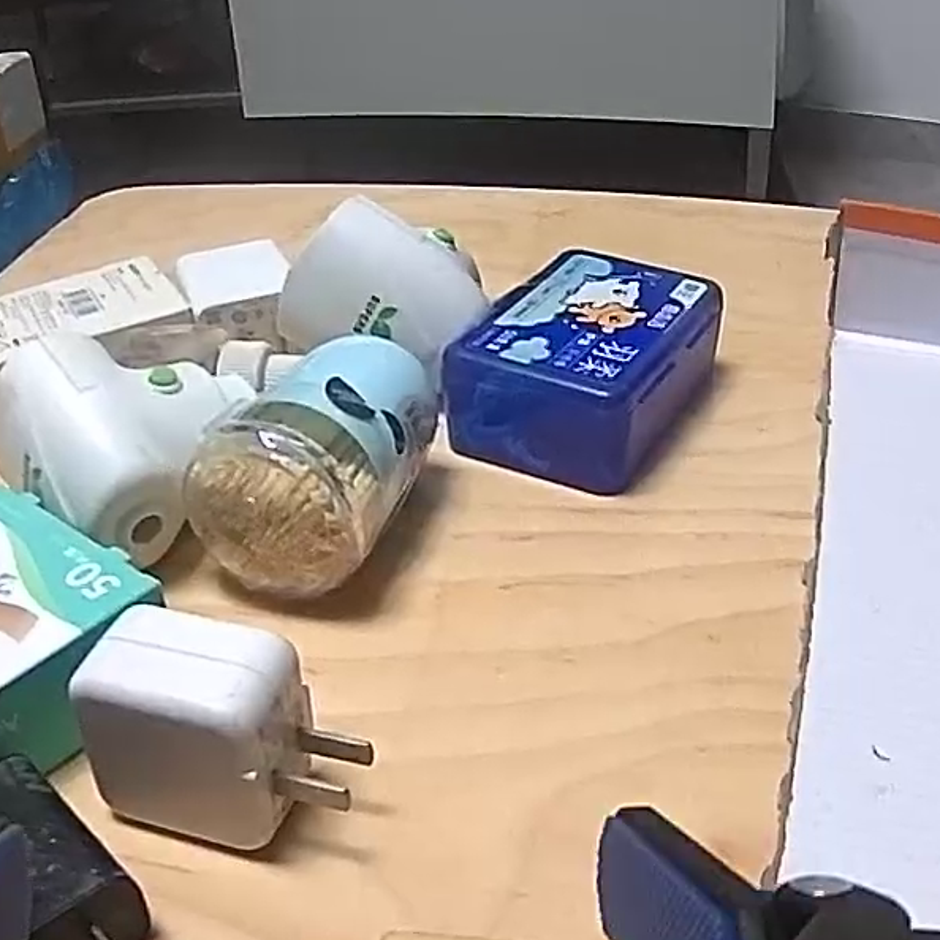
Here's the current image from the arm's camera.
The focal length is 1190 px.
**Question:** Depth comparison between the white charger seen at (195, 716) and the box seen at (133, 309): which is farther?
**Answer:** The box

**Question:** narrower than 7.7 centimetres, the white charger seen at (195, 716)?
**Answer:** Yep

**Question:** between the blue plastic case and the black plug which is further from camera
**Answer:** The blue plastic case

